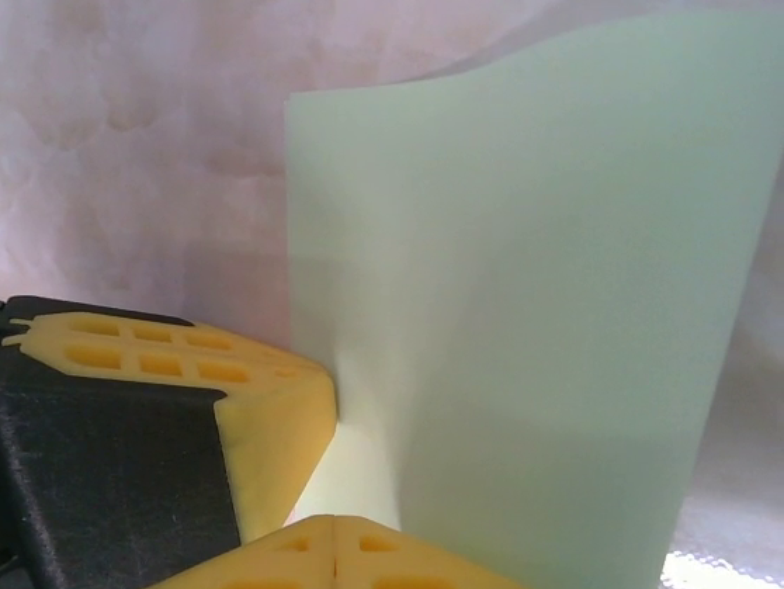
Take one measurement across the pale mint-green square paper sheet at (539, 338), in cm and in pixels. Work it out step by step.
Real size ≈ 8.3 cm
Edges: (294, 338), (728, 338)
Apparent size = 728 - 294 = 434 px
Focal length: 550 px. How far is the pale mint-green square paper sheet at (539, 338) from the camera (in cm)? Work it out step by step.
Depth = focal length * real size / apparent size = 550 * 8.3 / 434 = 10.5 cm
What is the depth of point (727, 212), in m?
0.080
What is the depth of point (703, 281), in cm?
8.4
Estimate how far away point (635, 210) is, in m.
0.086
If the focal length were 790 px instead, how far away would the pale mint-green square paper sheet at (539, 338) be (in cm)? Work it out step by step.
Depth = focal length * real size / apparent size = 790 * 8.3 / 434 = 15.1 cm
